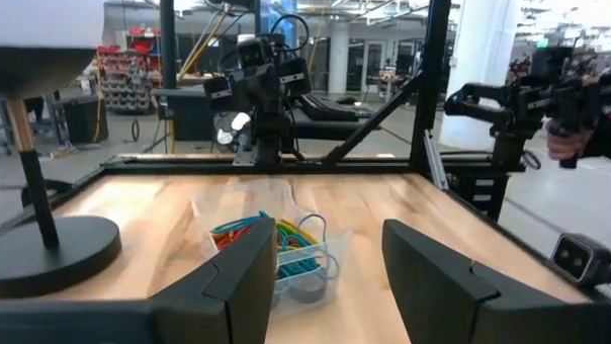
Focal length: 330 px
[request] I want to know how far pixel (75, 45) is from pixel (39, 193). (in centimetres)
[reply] 16.2
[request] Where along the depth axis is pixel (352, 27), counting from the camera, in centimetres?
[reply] 363.4
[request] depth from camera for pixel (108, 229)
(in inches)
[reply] 14.5
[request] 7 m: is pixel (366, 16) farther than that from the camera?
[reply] No
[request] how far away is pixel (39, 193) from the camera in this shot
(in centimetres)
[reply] 34.5
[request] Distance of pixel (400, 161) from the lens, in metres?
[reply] 0.637
